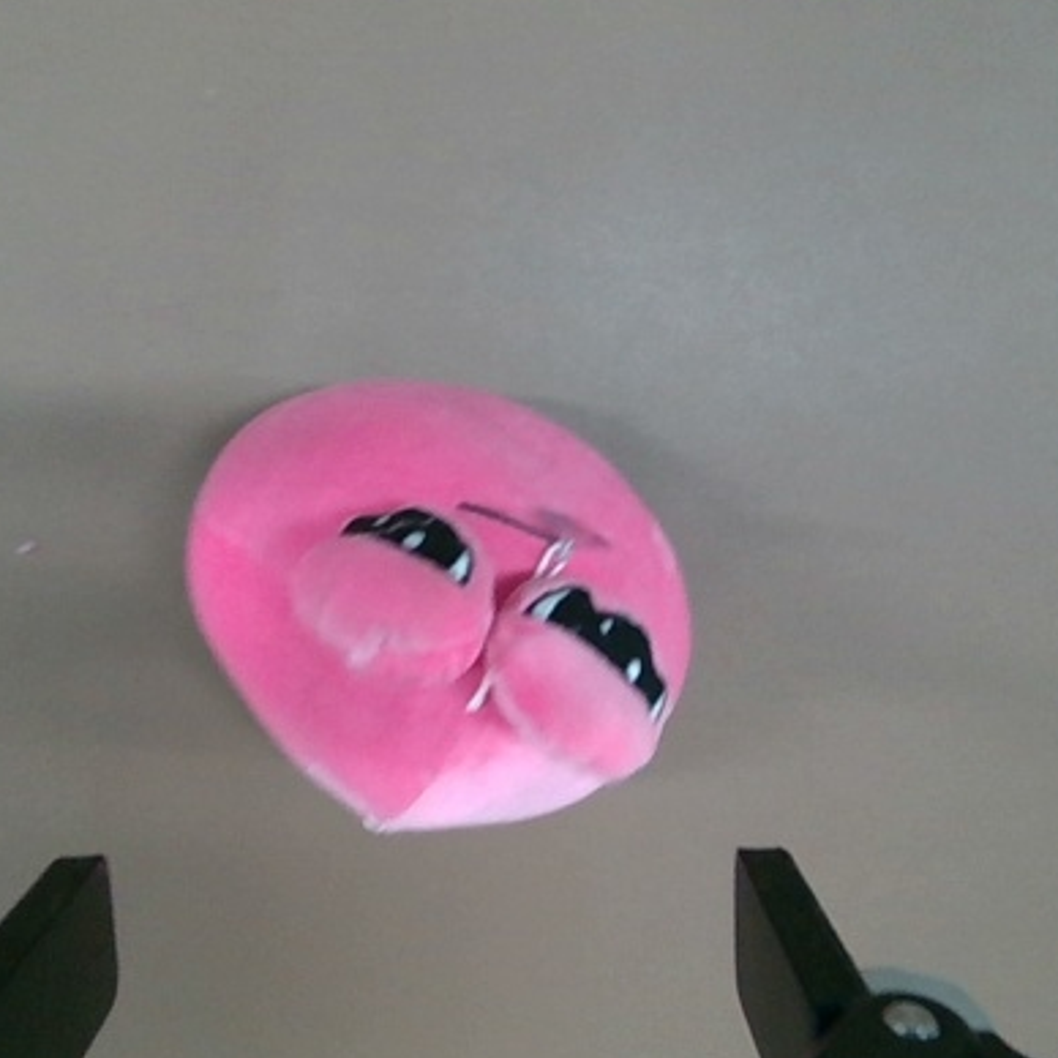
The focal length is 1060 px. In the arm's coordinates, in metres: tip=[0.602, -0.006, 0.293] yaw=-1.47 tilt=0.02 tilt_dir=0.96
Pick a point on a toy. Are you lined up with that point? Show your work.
Toy: at (443, 603)
Going straight down, the gripper lands at: (456, 665)
Error right in the image ≈ -0.003 m
Error up in the image ≈ 0.016 m
Image right, in the arm's axes = (cos(yaw), sin(yaw)) = (cos(-1.47), sin(-1.47)) = (0.101, -0.995)
Image up, in the arm's axes = (-sin(yaw), cos(yaw)) = (0.995, 0.101)
Move = error right × image right + error up × image up = -0.003 × (0.101, -0.995) + 0.016 × (0.995, 0.101) = (0.016, 0.005) m
New position = tip + move = (0.602, -0.006) + (0.016, 0.005) = (0.618, -0.001) m
Length of the move = √(0.016² + 0.005²) = 0.017 m
Lined up (within 0.02 m)? 0.017 < 0.02, so yes
